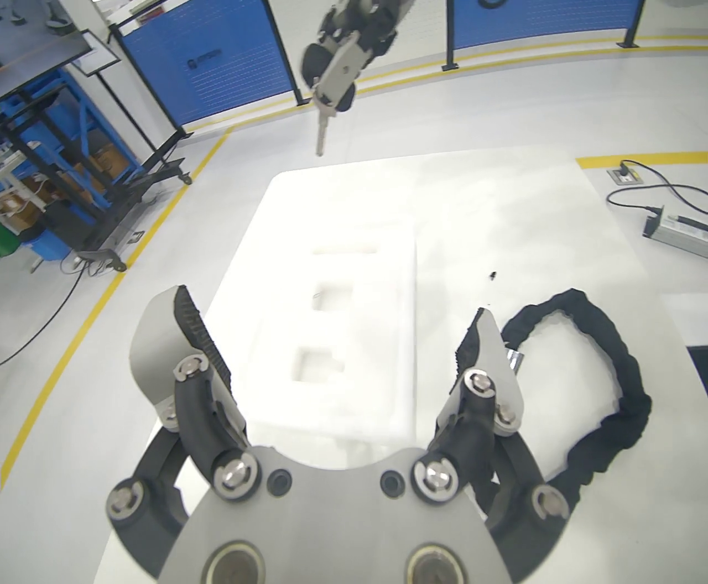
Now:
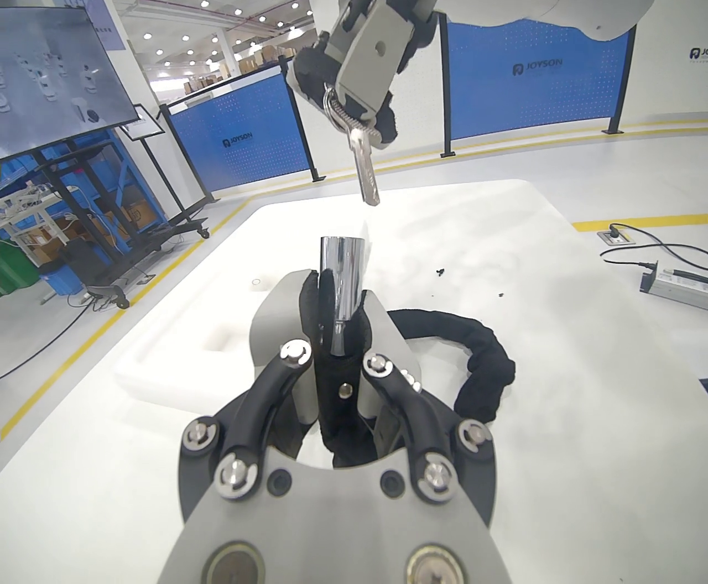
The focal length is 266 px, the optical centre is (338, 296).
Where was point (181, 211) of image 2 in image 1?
[153, 152]
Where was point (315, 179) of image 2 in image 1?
[299, 102]
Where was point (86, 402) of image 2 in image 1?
hidden
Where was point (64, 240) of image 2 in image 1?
[40, 204]
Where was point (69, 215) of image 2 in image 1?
[38, 175]
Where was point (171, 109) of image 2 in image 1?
[122, 30]
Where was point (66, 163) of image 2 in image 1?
[23, 118]
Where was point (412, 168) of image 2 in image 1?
[411, 85]
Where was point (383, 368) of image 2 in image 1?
moved
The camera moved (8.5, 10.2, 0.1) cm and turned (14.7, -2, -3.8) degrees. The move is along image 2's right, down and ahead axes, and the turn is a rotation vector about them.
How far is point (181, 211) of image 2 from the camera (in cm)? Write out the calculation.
Match in image 1: (153, 152)
Lens distortion: too large to triangulate
Depth ≈ 297.6 cm
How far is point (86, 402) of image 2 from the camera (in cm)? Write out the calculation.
Match in image 1: hidden, so can't triangulate
Depth ≈ 27.1 cm
